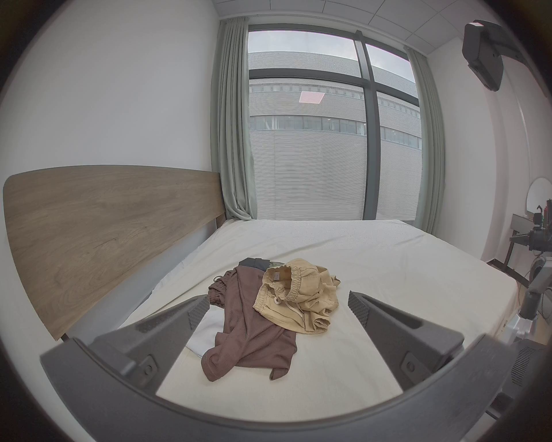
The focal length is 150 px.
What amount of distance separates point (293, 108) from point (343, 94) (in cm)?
64.3

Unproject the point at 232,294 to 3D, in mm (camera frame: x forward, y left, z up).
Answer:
(421, 133, -225)

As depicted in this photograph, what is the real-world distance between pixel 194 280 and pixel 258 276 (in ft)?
0.923

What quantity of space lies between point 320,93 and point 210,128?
3.983 ft

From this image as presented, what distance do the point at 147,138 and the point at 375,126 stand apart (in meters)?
1.949

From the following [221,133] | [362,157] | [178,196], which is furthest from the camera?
[362,157]

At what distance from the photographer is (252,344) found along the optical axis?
0.294 metres

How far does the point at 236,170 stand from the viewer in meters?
1.298

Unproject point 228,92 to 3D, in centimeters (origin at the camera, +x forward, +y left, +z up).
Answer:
(108.0, 44.0, 120.0)

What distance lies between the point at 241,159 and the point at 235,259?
95.4 cm

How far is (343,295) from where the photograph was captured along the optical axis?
1.583ft

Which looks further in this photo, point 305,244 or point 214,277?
point 305,244

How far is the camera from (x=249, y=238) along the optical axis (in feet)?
3.288

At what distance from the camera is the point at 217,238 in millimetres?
974

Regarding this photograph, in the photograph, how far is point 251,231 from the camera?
1140 millimetres

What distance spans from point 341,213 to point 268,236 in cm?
100.8

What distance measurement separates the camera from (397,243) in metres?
0.851

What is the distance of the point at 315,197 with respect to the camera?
5.161 ft

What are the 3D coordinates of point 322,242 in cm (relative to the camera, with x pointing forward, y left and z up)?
(93.9, -30.1, -13.5)

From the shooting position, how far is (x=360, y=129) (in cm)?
138.7

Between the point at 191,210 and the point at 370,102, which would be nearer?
the point at 191,210

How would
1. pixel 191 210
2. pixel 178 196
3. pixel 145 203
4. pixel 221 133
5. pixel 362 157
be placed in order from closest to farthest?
1. pixel 145 203
2. pixel 178 196
3. pixel 191 210
4. pixel 221 133
5. pixel 362 157

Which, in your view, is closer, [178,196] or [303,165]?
[178,196]
